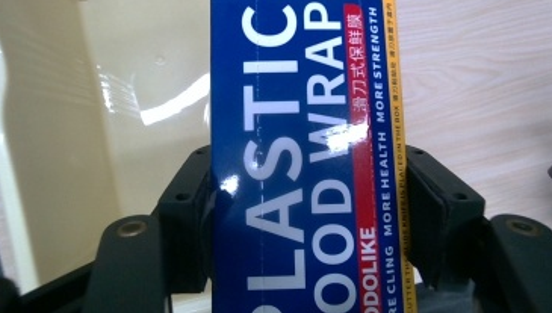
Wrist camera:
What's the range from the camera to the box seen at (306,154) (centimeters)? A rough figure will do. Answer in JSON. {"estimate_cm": 9}
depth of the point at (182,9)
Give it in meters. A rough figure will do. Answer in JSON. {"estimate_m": 0.35}
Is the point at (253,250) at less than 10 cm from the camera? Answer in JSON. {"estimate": true}
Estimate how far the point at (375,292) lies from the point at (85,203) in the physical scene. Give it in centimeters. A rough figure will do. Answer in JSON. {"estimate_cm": 26}
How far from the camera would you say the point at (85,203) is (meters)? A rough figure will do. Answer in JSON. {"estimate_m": 0.27}
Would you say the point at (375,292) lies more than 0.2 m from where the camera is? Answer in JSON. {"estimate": false}
